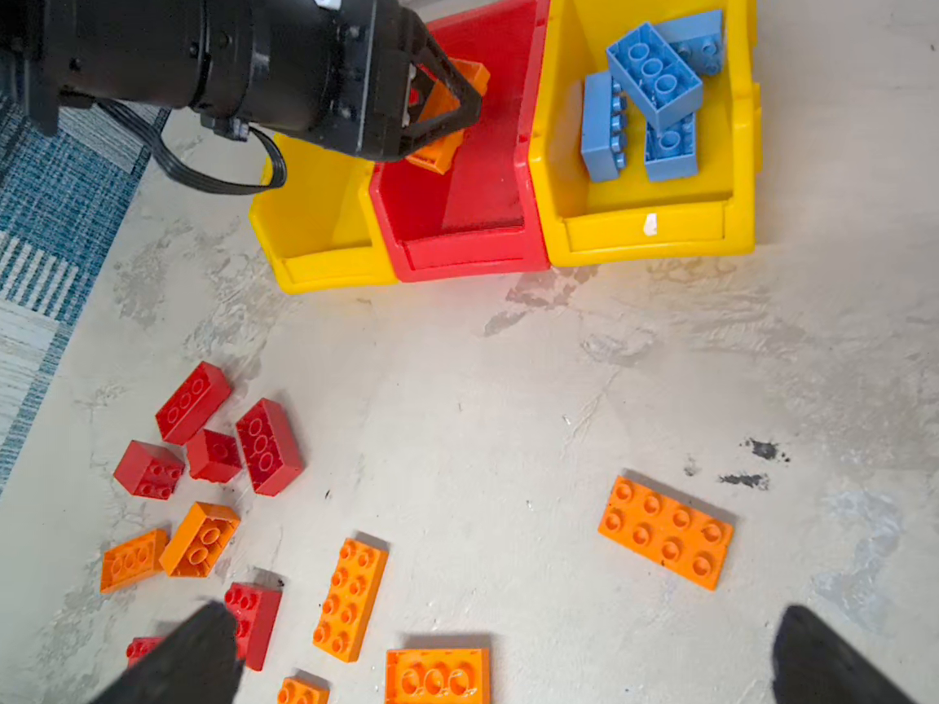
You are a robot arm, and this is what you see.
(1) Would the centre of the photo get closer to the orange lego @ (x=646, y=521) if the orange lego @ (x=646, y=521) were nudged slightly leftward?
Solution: yes
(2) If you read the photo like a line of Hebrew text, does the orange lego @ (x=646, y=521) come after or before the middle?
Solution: before
